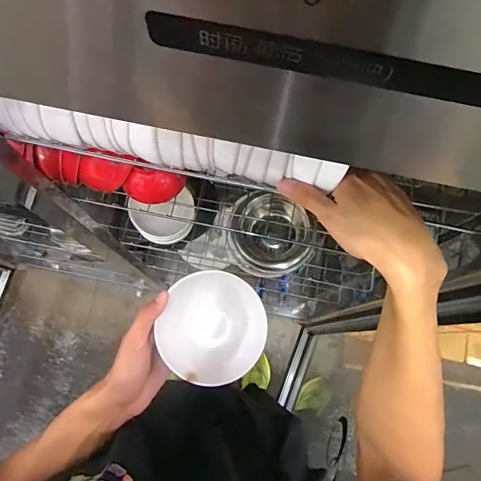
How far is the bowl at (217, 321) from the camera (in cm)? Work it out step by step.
Endpoints: (210, 270), (210, 387)
Real size ~ 13.3 cm
Apparent size = 387 - 270 = 117 px
Focal length ~ 380 px
Depth = focal length * real size / apparent size = 380 * 13.3 / 117 = 43.2 cm
